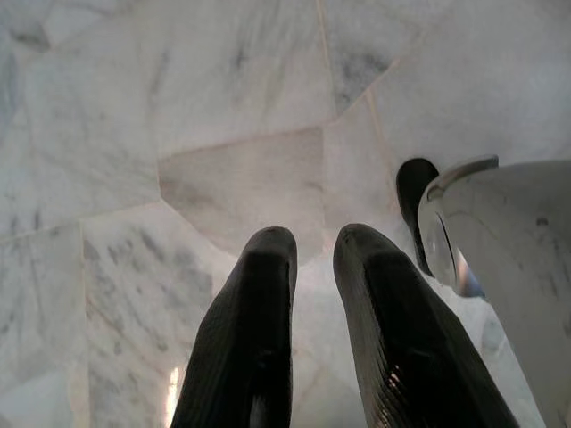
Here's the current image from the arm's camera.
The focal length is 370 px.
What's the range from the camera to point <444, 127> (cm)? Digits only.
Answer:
59.9
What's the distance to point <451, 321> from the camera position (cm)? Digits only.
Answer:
6.4
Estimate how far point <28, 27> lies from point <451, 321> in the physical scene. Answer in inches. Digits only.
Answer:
43.9
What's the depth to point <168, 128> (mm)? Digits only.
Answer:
741
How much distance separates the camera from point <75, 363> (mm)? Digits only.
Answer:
856
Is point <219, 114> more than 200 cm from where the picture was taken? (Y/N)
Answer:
N.
